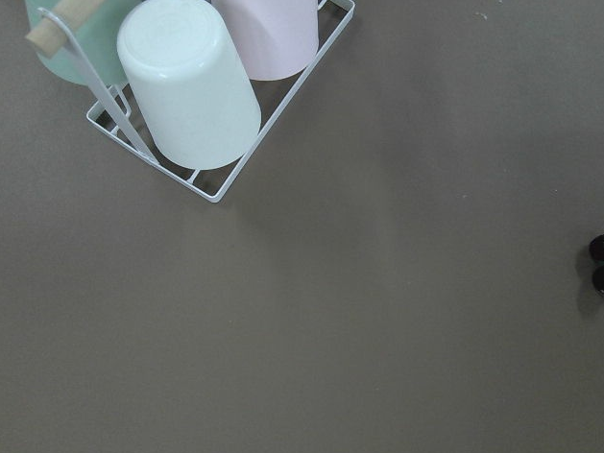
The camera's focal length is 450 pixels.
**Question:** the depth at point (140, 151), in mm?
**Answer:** Roughly 365 millimetres from the viewpoint.

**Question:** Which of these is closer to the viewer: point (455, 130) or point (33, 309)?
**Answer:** It's point (33, 309).

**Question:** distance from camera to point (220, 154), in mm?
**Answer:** I'd say 284 millimetres.

